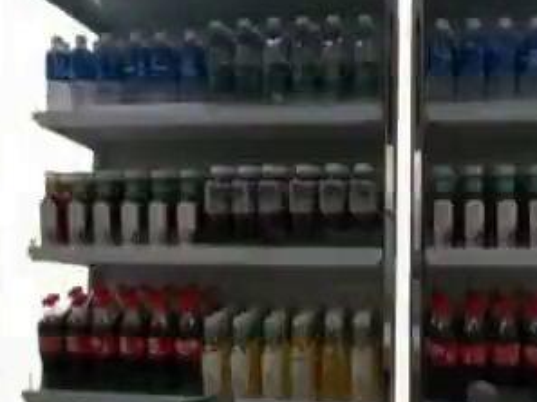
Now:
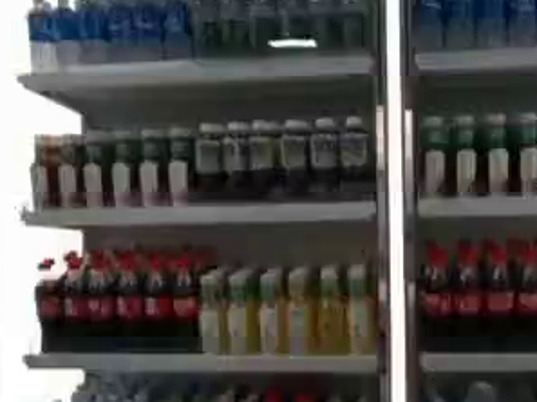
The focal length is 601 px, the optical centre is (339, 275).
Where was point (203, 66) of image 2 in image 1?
[216, 109]
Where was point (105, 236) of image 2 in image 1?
[111, 273]
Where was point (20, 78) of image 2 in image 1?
[35, 116]
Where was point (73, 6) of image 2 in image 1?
[91, 47]
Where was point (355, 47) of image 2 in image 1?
[367, 96]
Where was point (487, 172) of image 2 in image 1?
[495, 223]
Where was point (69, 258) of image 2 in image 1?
[74, 294]
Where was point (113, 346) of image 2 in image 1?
[113, 385]
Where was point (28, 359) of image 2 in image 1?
[26, 395]
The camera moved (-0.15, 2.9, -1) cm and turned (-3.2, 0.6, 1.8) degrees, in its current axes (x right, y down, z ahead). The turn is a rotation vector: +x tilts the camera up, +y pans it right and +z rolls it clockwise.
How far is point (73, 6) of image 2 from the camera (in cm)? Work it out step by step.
In image 1: (91, 47)
Lens distortion: small
With the camera's turn undone = (91, 47) rotated by (3.2, -0.6, -1.8) degrees = (70, 15)
Shift in y = 15 - 6 = 9 px, too small to triangulate
Depth by eye: about 152.1 cm
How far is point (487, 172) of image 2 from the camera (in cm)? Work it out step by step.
In image 1: (495, 223)
Lens distortion: small
With the camera's turn undone = (495, 223) rotated by (3.2, -0.6, -1.8) degrees = (487, 184)
Shift in y = 184 - 172 = 12 px
Pixels from centre = 184 - 275 = -91 px
Depth = (focal length * move down - pixels from centre * move ahead) / shift = (601 * 2.9 - (-91) * (-1)) / 12 = (1742.9 - 91) / 12 = 1651.9 / 12 = 137.7 cm
